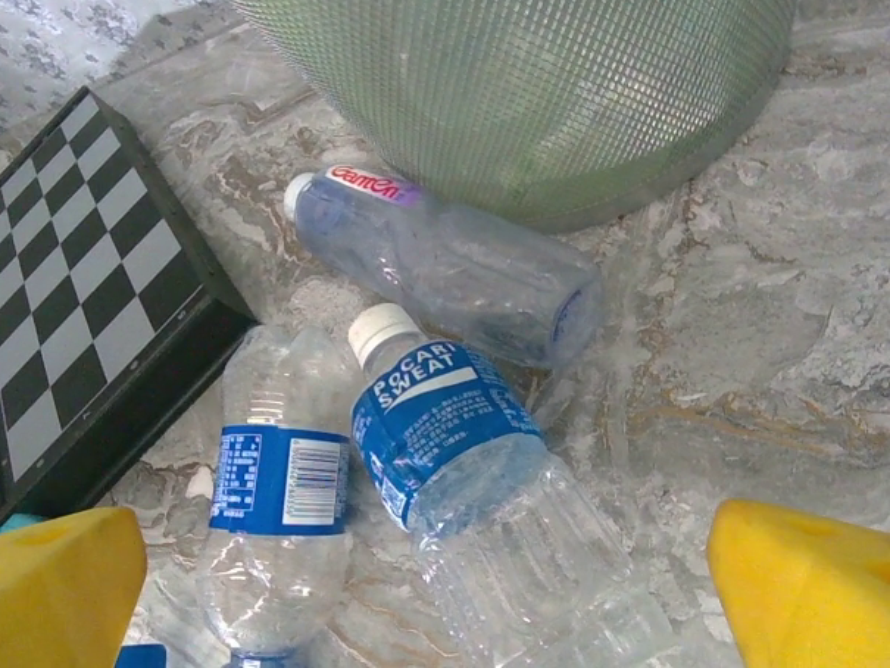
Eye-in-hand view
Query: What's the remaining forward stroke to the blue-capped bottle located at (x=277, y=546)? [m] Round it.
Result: 0.10
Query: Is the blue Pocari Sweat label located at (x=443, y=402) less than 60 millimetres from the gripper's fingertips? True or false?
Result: false
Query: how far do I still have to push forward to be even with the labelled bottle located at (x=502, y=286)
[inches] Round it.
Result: 6
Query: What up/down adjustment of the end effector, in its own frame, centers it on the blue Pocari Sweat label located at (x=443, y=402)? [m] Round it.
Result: down 0.04
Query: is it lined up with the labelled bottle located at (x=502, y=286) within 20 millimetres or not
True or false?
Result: false
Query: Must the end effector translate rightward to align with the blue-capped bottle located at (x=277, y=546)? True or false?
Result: false
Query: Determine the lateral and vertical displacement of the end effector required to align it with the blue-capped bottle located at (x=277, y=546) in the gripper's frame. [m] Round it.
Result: left 0.06, down 0.11
